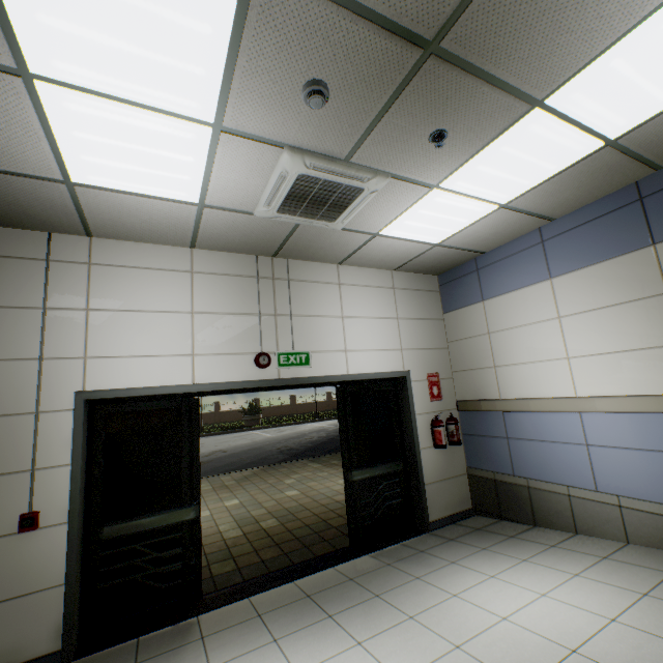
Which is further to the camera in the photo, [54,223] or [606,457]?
[606,457]

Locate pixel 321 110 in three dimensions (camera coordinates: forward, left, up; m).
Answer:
(2.21, 0.07, 1.47)

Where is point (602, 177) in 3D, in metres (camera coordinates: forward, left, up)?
(3.28, -2.68, 1.52)

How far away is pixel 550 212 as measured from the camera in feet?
12.8

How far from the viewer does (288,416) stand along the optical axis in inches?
1203

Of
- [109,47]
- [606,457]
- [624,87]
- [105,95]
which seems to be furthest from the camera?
[606,457]

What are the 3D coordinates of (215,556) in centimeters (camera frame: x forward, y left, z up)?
(446, 156, -303)

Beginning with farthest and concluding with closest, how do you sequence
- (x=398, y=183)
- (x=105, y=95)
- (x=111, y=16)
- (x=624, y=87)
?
(x=398, y=183) > (x=624, y=87) > (x=105, y=95) > (x=111, y=16)

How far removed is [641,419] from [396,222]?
10.7 ft

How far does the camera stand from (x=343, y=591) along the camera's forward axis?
3334 mm

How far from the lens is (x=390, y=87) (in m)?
2.08

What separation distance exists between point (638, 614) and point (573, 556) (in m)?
1.04

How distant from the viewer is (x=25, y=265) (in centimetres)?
325

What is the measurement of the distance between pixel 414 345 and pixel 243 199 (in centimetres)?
340

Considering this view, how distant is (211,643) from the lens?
109 inches

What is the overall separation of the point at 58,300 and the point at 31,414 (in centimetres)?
110

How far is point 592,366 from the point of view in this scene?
12.3 ft

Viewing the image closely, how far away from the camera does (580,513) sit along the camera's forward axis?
12.6 ft

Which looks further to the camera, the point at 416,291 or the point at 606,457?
the point at 416,291

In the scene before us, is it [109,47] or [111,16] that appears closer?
[111,16]

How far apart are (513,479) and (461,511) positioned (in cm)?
100

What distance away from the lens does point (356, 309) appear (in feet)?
16.2

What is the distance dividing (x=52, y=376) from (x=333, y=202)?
10.4ft
